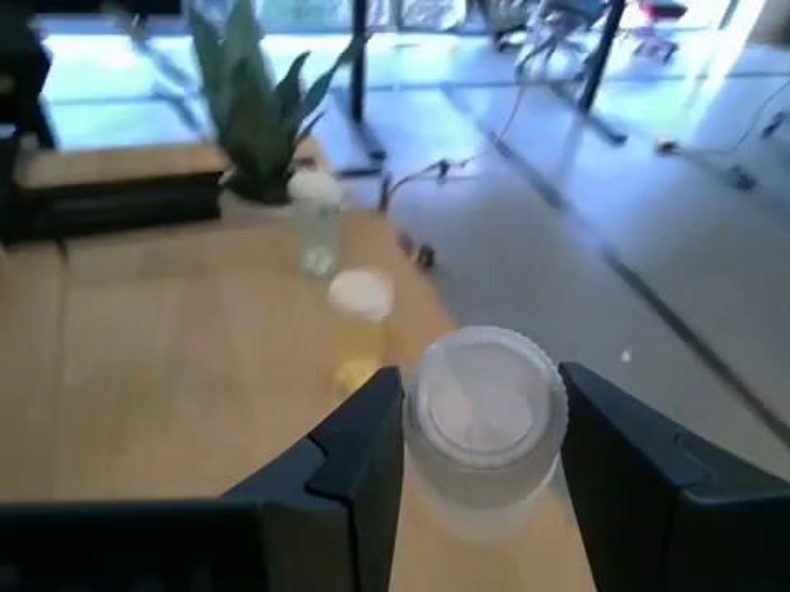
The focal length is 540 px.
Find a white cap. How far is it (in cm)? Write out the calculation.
Position in the image: (361, 295)
Edge pixels: (329, 285), (392, 300)
Apparent span = sqrt((392 - 329)^2 + (300 - 285)^2) = 65 px
Physical span ≈ 2.7 cm
Distance from the camera = focal length * physical span / apparent span = 540 * 2.7 / 65 = 22.4 cm
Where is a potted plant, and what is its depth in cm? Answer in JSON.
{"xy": [262, 109], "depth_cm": 45.9}
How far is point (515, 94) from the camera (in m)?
3.12
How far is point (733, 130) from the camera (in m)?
3.17
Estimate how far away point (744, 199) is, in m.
2.58
